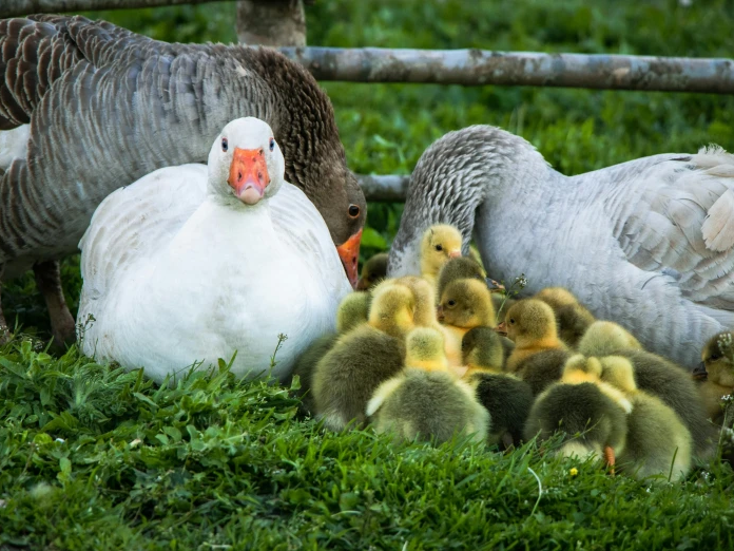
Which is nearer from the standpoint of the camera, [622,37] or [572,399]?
[572,399]

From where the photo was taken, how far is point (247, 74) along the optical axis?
1164 cm

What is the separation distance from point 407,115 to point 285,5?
173 inches

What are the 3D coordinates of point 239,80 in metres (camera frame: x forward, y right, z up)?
(11.54, -0.76, 1.17)

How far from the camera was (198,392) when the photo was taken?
329 inches

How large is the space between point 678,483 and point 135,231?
10.9ft

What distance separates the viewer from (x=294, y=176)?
41.2 ft

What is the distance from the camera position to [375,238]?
587 inches

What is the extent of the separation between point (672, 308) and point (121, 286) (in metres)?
3.10

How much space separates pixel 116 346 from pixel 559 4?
46.6 feet

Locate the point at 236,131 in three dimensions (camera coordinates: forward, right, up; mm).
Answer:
(8749, -594, 657)

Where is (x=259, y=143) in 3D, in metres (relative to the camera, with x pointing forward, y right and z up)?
(8.79, -0.49, 0.61)

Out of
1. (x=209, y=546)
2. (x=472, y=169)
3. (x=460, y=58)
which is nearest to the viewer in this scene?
(x=209, y=546)

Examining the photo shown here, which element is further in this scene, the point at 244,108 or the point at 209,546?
the point at 244,108

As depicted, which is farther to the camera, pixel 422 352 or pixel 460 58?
pixel 460 58

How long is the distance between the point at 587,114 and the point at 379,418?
11387 mm

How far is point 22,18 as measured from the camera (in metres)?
11.8

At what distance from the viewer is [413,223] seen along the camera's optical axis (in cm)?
1250

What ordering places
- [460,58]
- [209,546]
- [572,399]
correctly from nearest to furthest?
[209,546], [572,399], [460,58]

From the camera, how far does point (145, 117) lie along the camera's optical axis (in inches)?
437

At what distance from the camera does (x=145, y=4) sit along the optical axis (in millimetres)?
13395

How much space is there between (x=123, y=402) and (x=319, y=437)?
2.96 feet

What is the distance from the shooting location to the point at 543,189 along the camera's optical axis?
39.6ft
